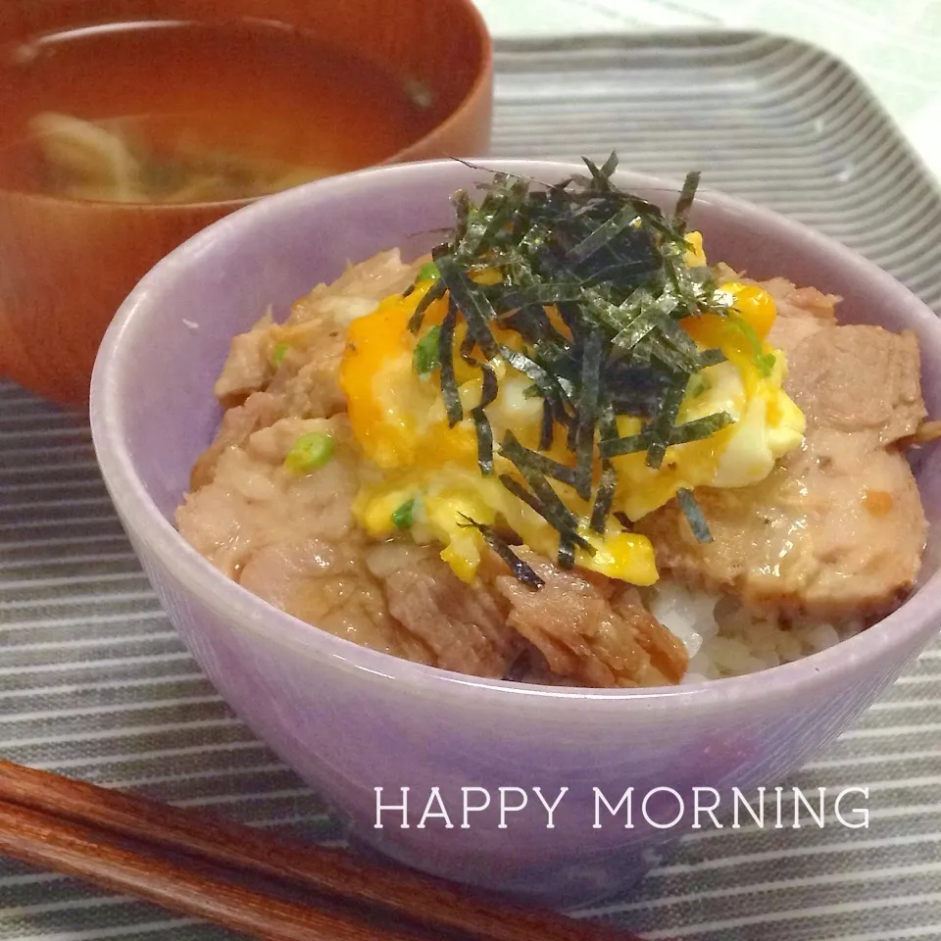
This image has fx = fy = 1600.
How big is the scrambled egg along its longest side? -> approx. 2.5 inches
